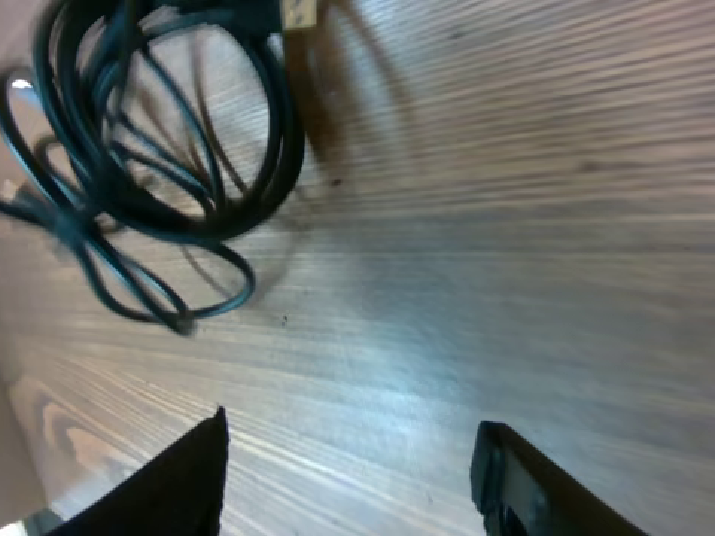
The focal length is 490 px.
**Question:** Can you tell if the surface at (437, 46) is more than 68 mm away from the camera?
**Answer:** Yes.

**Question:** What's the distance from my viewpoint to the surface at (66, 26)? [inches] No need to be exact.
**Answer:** 7 in.

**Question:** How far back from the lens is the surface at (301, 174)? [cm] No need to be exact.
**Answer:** 21 cm.

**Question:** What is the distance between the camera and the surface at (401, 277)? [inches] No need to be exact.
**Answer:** 8 in.

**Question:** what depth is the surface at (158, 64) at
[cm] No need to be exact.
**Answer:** 25 cm.

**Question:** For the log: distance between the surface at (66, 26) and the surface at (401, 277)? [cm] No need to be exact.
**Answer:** 16 cm.

